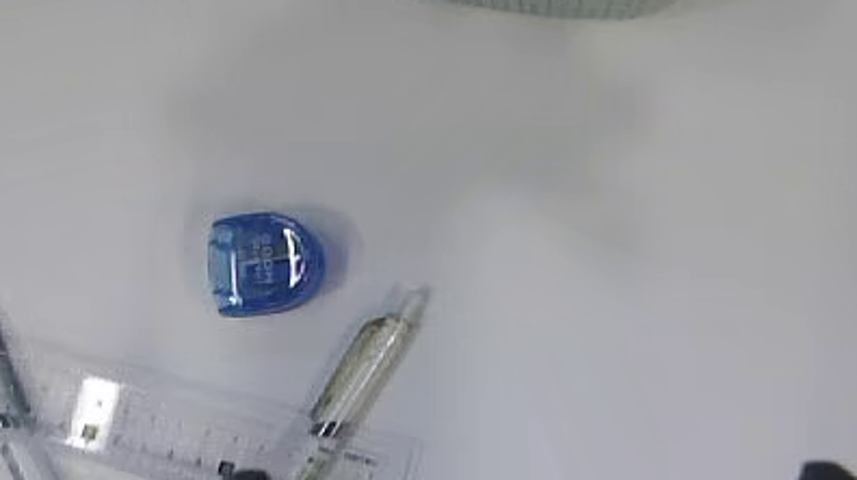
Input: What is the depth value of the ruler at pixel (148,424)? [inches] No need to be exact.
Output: 15
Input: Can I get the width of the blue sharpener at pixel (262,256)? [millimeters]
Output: 41
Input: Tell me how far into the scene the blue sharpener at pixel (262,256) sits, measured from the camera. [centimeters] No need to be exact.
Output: 38
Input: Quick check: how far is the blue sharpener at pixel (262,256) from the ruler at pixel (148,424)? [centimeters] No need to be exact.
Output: 8
